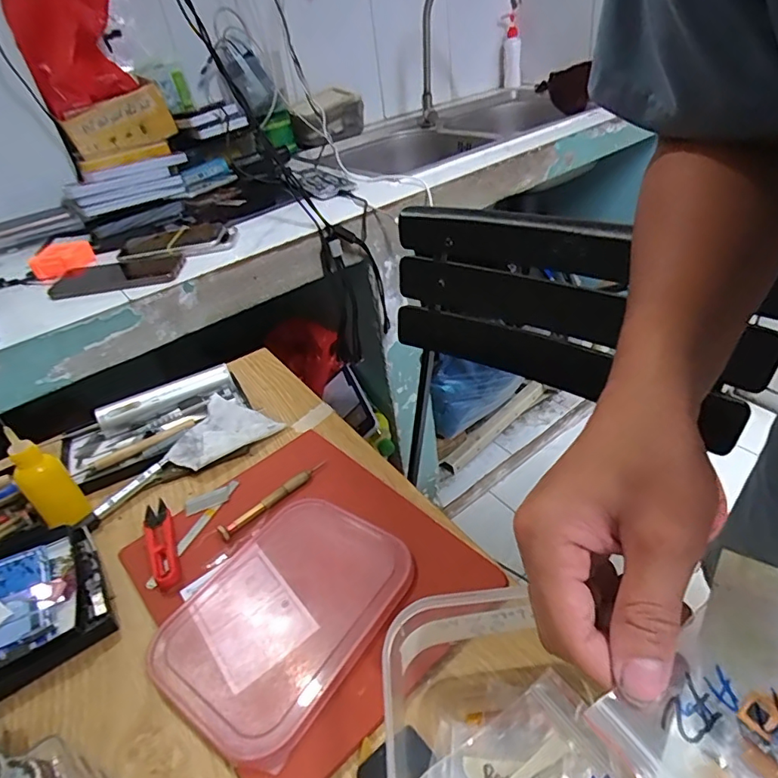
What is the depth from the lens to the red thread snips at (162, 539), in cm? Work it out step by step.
Edges: (158, 499), (174, 586)
Actual size parallel to the image plane ~ 7.3 cm
Size in the image = sqrt((174 - 158)**2 + (586 - 499)**2) = 88 px
Focal length ~ 510 px
Distance from the camera = focal length * actual size / size in the image = 510 * 7.3 / 88 = 42.3 cm
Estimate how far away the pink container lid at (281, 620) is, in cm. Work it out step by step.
Edges: (352, 513), (197, 731)
Actual size parallel to the image plane ~ 19.1 cm
Size in the image = sqrt((352 - 197)**2 + (731 - 513)**2) = 267 px
Distance from the camera = focal length * actual size / size in the image = 510 * 19.1 / 267 = 36.5 cm
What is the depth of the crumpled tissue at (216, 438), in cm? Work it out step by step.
Edges: (163, 462), (263, 414)
Actual size parallel to the image plane ~ 11.2 cm
Size in the image = sqrt((263 - 163)**2 + (462 - 414)**2) = 111 px
Distance from the camera = focal length * actual size / size in the image = 510 * 11.2 / 111 = 51.5 cm
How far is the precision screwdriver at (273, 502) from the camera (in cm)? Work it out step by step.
Edges: (218, 533), (324, 462)
Actual size parallel to the image plane ~ 10.9 cm
Size in the image = sqrt((324 - 218)**2 + (533 - 462)**2) = 128 px
Distance from the camera = focal length * actual size / size in the image = 510 * 10.9 / 128 = 43.4 cm
